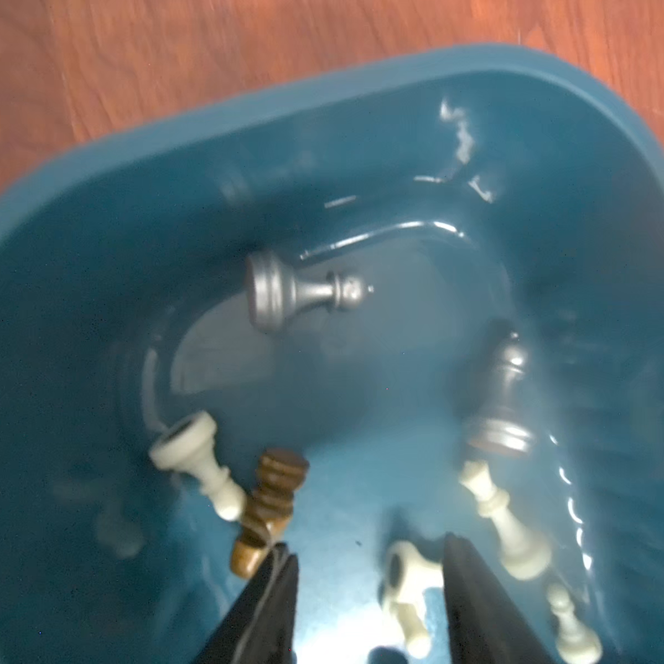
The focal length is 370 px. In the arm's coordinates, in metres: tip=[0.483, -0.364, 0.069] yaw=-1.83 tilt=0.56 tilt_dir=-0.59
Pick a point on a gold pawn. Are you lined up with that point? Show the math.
Gold pawn: at (284, 466)
Spot straight below the gripper: (353, 487)
Offset right in the picture ≈ -0.025 m
Offset up in the picture ≈ 0.010 m
Picture right, in the arm's axes = (cos(yaw), sin(yaw)) = (cos(-1.83), sin(-1.83)) = (-0.256, -0.967)
Picture up, in the arm's axes = (-sin(yaw), cos(yaw)) = (0.967, -0.256)
Move = offset right × picture right + offset up × picture up = -0.025 × (-0.256, -0.967) + 0.010 × (0.967, -0.256) = (0.016, 0.022) m
Target = tip + move = (0.483, -0.364) + (0.016, 0.022) = (0.499, -0.342) m
Distance to move = √(0.016² + 0.022²) = 0.027 m
Lined up (within 0.02 m)? 0.027 ≥ 0.02, so no
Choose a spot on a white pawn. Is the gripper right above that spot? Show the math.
White pawn: at (523, 545)
Spot straight below the gripper: (353, 487)
Offset right in the picture ≈ 0.066 m
Offset up in the picture ≈ -0.023 m
Picture right, in the arm's axes = (cos(yaw), sin(yaw)) = (cos(-1.83), sin(-1.83)) = (-0.256, -0.967)
Picture up, in the arm's axes = (-sin(yaw), cos(yaw)) = (0.967, -0.256)
Move = offset right × picture right + offset up × picture up = 0.066 × (-0.256, -0.967) + (-0.023) × (0.967, -0.256) = (-0.039, -0.058) m
Target = tip + move = (0.483, -0.364) + (-0.039, -0.058) = (0.444, -0.422) m
Distance to move = √((-0.039)² + (-0.058)²) = 0.070 m
Lined up (within 0.02 m)? 0.070 ≥ 0.02, so no
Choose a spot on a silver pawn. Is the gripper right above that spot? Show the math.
Silver pawn: at (280, 294)
Spot straight below the gripper: (353, 487)
Offset right in the picture ≈ -0.026 m
Offset up in the picture ≈ 0.064 m
Picture right, in the arm's axes = (cos(yaw), sin(yaw)) = (cos(-1.83), sin(-1.83)) = (-0.256, -0.967)
Picture up, in the arm's axes = (-sin(yaw), cos(yaw)) = (0.967, -0.256)
Move = offset right × picture right + offset up × picture up = -0.026 × (-0.256, -0.967) + 0.064 × (0.967, -0.256) = (0.069, 0.009) m
Target = tip + move = (0.483, -0.364) + (0.069, 0.009) = (0.552, -0.355) m
Distance to move = √(0.069² + 0.009²) = 0.070 m
Lined up (within 0.02 m)? 0.070 ≥ 0.02, so no
